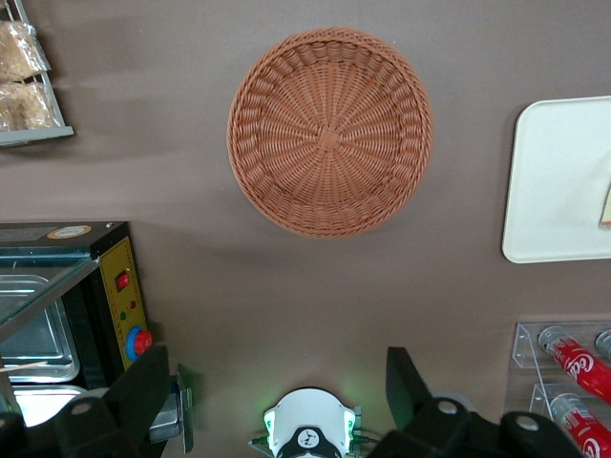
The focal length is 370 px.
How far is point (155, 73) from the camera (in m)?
0.555
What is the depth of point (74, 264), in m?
0.508
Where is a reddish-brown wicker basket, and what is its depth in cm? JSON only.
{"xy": [329, 129], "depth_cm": 56.4}
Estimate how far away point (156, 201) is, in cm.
62.4
